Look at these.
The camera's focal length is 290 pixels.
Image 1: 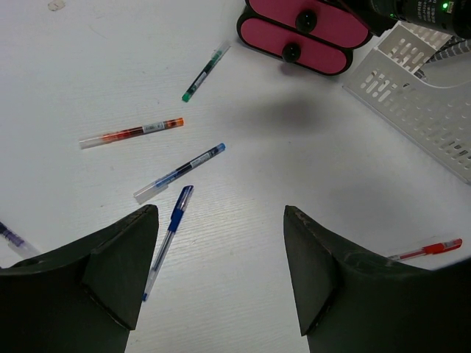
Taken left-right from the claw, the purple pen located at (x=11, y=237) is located 24.7 cm left.
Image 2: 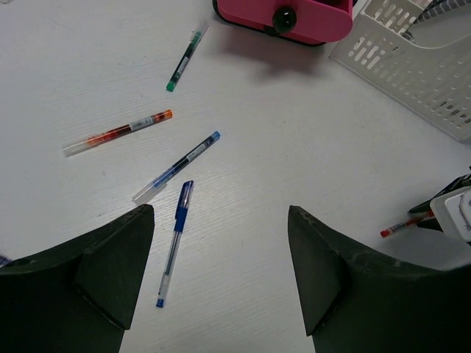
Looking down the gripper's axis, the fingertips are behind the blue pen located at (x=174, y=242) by 7.4 cm.
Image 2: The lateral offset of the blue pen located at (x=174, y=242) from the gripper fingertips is 6.1 cm left.
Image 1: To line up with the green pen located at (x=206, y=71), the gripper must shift left.
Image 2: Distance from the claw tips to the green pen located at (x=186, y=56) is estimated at 34.1 cm.
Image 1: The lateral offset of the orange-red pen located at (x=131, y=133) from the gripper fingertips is 13.2 cm left.
